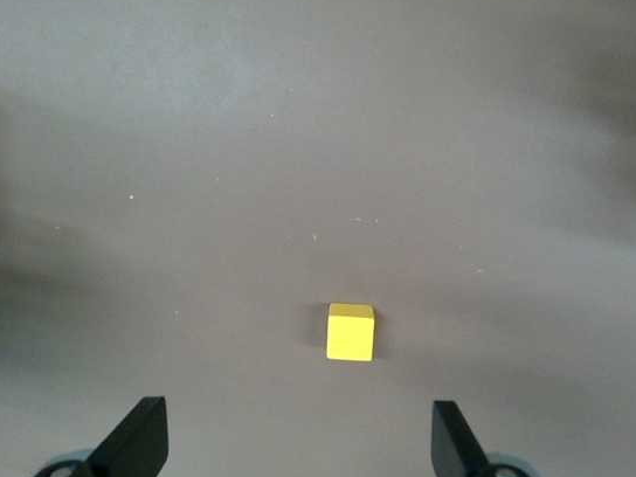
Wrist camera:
Q: Which way must you shift to be aligned with the block: left or right?
A: Right.
Q: how far ahead of the gripper tips is the block along its axis
Answer in cm. A rough figure will do. Don't use digits.
A: Thirty-two centimetres.
